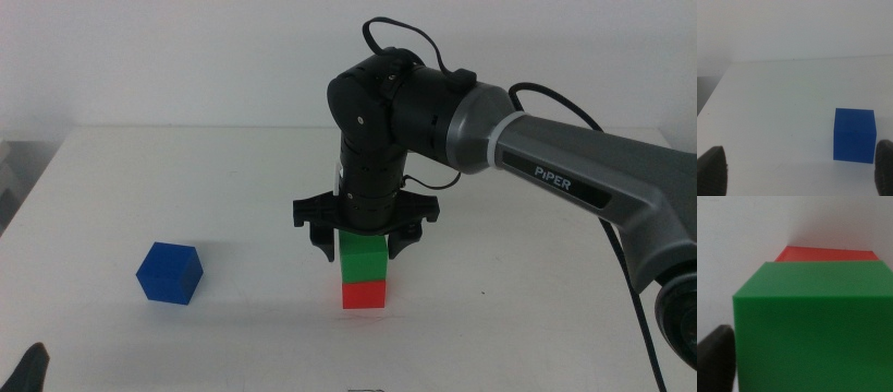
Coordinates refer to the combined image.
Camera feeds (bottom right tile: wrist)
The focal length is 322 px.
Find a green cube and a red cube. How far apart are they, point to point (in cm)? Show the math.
Green cube: pixel (823, 331), depth ≈ 9.7 cm
Red cube: pixel (827, 254), depth ≈ 17.9 cm
Difference in the image plane ≈ 2.6 cm
Depth difference = 17.9 − 9.7 = 8.2 cm
Total distance = √(difference in the image plane² + depth difference²) = √(2.6² + 8.2²) = 8.6 cm
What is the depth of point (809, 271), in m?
0.129
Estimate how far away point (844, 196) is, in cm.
17.6
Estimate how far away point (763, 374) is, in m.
0.100
